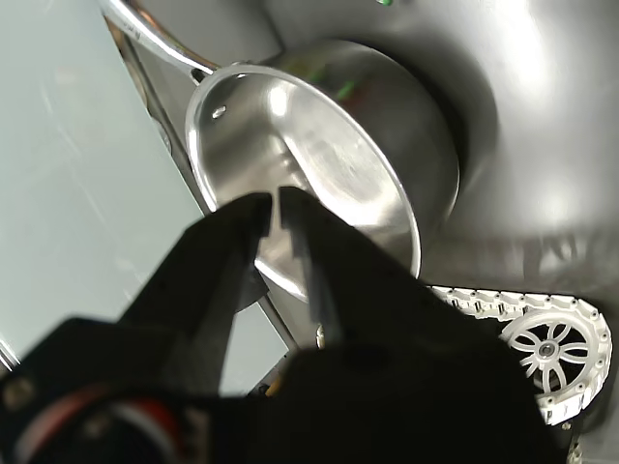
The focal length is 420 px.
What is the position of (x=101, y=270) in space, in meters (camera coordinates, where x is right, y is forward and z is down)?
(-0.259, 0.496, 0.047)

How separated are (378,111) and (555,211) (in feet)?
0.520

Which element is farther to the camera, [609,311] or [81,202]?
[81,202]

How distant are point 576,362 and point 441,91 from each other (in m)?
0.230

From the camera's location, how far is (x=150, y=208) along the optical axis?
0.537 metres

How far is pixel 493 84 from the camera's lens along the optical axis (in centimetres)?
23.6

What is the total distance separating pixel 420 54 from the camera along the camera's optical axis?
0.258 meters

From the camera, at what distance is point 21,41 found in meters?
0.395

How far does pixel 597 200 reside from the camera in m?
0.228

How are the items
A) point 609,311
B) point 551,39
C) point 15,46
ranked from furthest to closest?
point 15,46
point 609,311
point 551,39

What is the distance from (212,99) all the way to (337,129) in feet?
0.366

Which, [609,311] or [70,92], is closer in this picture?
[609,311]

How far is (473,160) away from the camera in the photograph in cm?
28.5

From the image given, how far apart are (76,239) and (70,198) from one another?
5.3 cm

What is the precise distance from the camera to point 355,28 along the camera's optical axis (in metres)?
0.276

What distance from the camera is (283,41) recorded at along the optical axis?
12.82 inches

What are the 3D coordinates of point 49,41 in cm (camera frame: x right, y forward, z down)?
(-33.8, 42.2, -26.3)

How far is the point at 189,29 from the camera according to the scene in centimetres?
38.9

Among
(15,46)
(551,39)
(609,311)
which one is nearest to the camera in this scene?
(551,39)

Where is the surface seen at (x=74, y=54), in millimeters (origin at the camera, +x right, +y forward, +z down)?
(-305, 450, -245)

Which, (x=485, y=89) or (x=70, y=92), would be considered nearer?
(x=485, y=89)

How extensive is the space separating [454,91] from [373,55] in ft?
0.201

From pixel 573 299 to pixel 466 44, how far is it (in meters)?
0.220
